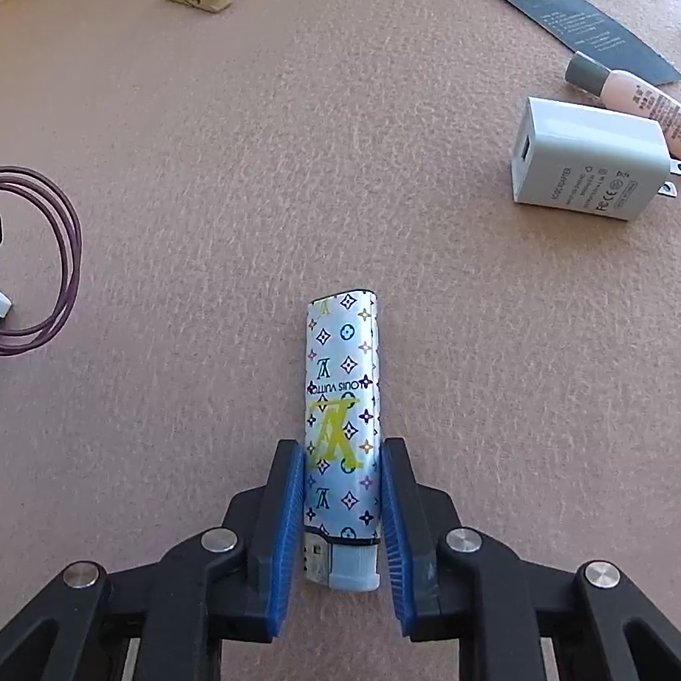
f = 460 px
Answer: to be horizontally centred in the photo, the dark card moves left.
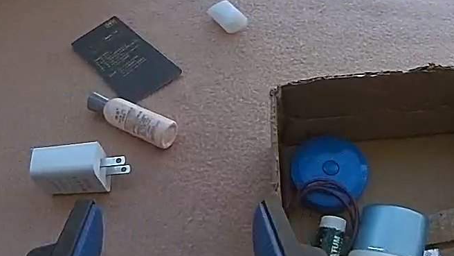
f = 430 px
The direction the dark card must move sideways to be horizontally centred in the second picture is right.
